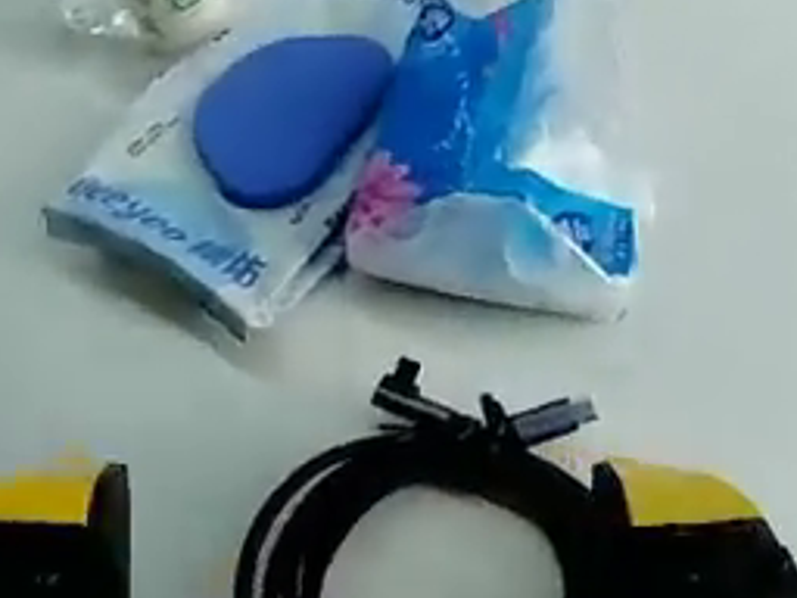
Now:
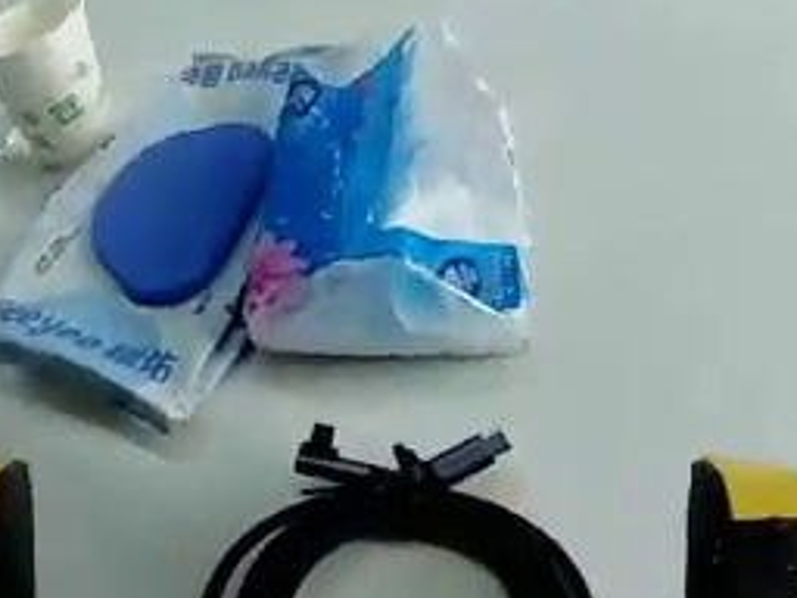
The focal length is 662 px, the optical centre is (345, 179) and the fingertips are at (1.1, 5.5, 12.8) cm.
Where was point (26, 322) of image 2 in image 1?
[111, 203]
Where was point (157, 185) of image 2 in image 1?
[268, 86]
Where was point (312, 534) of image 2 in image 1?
[375, 472]
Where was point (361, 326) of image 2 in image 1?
[465, 264]
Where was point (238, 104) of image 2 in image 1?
[363, 18]
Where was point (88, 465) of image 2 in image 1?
[154, 363]
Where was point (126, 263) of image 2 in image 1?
[225, 160]
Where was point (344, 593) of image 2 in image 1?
[396, 539]
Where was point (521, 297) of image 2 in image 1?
[631, 264]
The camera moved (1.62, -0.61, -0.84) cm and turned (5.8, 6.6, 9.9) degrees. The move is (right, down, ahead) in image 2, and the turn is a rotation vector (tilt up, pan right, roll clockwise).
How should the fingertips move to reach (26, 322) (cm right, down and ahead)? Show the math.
Match in image 1: (111, 203)
Lens distortion: too large to triangulate
Depth by eye: about 24.3 cm
Right of the camera: about -13.0 cm
Down from the camera: about 5.8 cm
From the fingertips = (right, down, depth) - fingertips = (-13.0, 5.8, 24.3) - (1.1, 5.5, 12.8) = (-14.1, 0.3, 11.5) cm
Between the fingers? no
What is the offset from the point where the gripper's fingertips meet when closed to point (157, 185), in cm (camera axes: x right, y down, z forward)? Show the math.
Match in image 1: (268, 86)
Lens distortion: too large to triangulate
Depth by eye: about 31.4 cm
Right of the camera: about -9.2 cm
Down from the camera: about 0.3 cm
From the fingertips = (right, down, depth) - fingertips = (-9.2, 0.3, 31.4) - (1.1, 5.5, 12.8) = (-10.3, -5.2, 18.6) cm
Between the fingers? no
